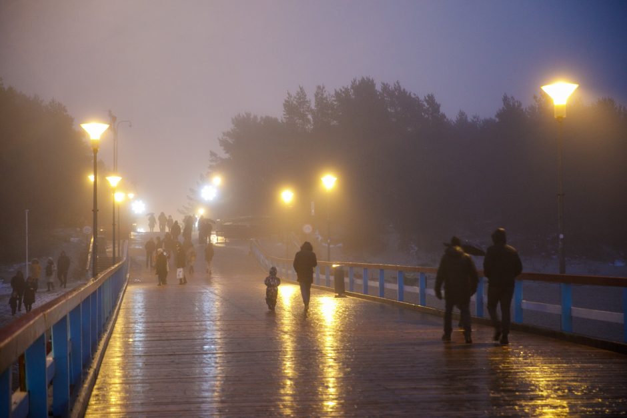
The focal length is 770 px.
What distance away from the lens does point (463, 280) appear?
11.6 metres

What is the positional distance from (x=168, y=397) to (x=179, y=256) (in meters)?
25.1

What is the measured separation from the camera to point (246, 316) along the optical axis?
16406mm

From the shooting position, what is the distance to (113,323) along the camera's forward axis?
14.6 metres

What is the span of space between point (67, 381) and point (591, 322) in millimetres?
40628

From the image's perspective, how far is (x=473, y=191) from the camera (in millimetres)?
64062

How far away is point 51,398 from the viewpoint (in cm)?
660

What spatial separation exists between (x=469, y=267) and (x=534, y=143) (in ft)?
170

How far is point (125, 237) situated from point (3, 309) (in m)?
29.5

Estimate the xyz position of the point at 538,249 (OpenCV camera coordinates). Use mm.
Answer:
(17569, 3175, 60344)

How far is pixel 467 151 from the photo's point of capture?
66.4 metres

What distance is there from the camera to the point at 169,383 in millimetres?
7980

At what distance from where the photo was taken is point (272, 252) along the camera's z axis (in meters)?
53.3

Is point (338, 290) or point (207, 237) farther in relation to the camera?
point (207, 237)

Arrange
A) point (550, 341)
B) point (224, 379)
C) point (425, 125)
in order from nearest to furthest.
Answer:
point (224, 379)
point (550, 341)
point (425, 125)

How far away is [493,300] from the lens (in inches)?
441

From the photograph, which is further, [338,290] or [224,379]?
[338,290]

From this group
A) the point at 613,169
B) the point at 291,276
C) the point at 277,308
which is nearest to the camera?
the point at 277,308

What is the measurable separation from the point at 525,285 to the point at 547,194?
727cm

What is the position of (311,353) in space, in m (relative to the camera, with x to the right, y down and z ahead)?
(-0.02, 1.92, 10.26)

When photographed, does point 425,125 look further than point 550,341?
Yes

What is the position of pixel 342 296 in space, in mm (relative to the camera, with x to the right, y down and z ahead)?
(870, 2619, 23172)

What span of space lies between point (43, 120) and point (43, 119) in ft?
0.40
